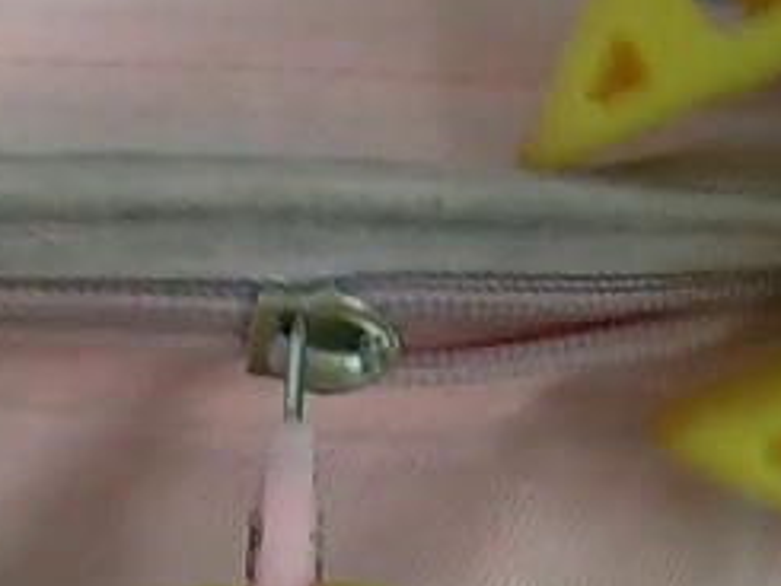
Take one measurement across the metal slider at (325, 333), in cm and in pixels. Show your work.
Physical size ≈ 1.2 cm
Opposite edges: (248, 371), (375, 310)
Size in pixels = √((375 - 248)² + (371 - 310)²) = 141 px
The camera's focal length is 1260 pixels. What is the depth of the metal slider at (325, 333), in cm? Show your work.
Depth = focal length × physical size / size in pixels = 1260 × 1.2 / 141 = 10.7 cm
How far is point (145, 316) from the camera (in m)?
0.120
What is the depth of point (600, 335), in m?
0.130
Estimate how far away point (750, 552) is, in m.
0.128
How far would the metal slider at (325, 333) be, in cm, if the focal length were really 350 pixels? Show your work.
Depth = focal length × physical size / size in pixels = 350 × 1.2 / 141 = 3.0 cm
